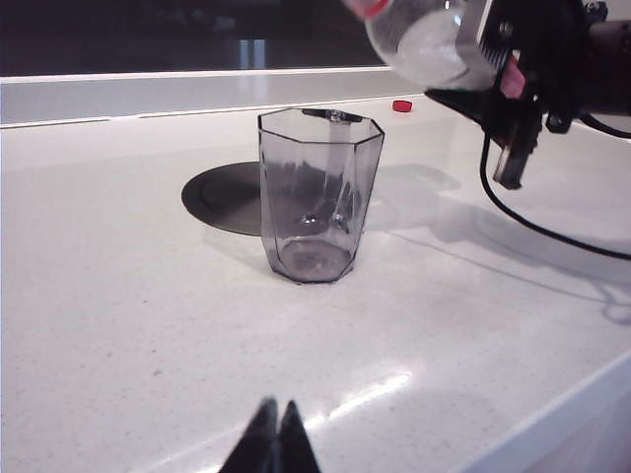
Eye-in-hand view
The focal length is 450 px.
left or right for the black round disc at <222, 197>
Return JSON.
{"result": "left"}
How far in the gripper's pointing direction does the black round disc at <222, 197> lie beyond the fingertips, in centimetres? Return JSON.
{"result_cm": 31.2}
